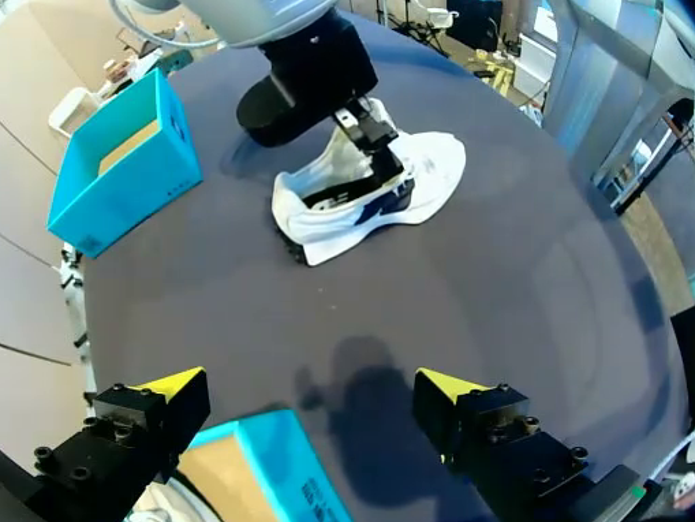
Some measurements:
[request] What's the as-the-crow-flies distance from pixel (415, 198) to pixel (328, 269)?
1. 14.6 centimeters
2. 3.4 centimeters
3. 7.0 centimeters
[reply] 1
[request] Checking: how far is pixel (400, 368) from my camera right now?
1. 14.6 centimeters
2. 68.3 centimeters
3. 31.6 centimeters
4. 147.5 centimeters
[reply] 3
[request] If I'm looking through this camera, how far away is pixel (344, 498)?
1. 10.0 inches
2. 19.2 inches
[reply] 1
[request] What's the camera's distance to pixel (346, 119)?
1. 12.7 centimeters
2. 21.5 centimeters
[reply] 2
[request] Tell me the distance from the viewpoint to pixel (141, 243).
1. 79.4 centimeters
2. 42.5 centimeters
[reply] 2
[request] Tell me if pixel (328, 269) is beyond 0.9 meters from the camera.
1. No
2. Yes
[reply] 1
